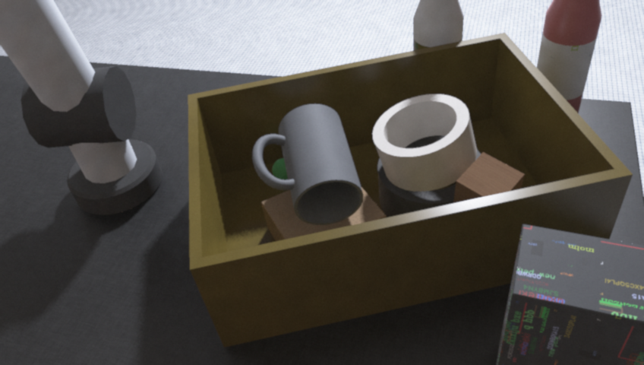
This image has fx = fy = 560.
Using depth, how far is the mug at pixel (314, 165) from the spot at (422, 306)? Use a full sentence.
The vector from the mug at pixel (314, 165) to the spot at (422, 306) has a length of 17.3 cm.

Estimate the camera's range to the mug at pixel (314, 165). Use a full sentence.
The mug at pixel (314, 165) lies at roughly 53.7 cm from the camera.

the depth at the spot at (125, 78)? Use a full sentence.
The spot at (125, 78) lies at roughly 65.9 cm from the camera.

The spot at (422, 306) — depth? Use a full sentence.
The distance from the camera to the spot at (422, 306) is 54.5 cm.

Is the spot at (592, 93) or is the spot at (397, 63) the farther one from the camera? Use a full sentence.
Of the spot at (592, 93) and the spot at (397, 63), the more distant from the viewpoint is the spot at (592, 93).

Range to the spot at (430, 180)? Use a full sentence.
The camera sees the spot at (430, 180) at a depth of 56.2 cm.

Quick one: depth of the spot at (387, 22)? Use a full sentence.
In this image, the depth of the spot at (387, 22) is roughly 262.1 cm.

